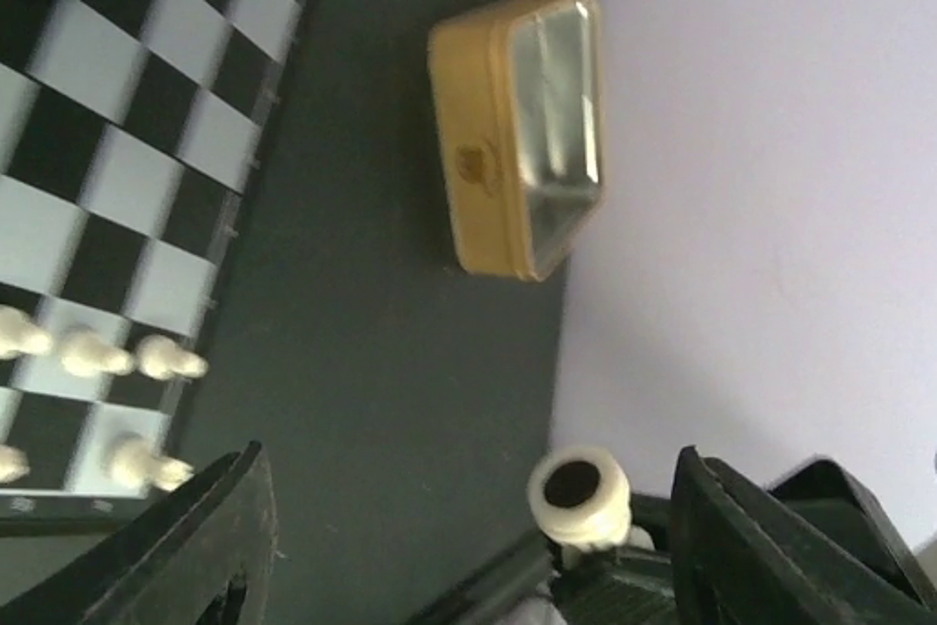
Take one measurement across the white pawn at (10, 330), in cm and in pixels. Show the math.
True size ≈ 1.6 cm
Endpoints: (10, 307), (10, 358)
Size in pixels = 358 − 307 = 51 px
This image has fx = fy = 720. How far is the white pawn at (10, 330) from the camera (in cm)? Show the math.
Distance = focal length × true size ÷ size in pixels = 720 × 1.6 ÷ 51 = 22.6 cm
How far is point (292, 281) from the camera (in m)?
0.37
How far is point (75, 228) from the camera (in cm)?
24.3
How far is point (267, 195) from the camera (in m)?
0.34
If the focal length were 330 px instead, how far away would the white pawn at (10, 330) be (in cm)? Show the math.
Distance = focal length × true size ÷ size in pixels = 330 × 1.6 ÷ 51 = 10.4 cm
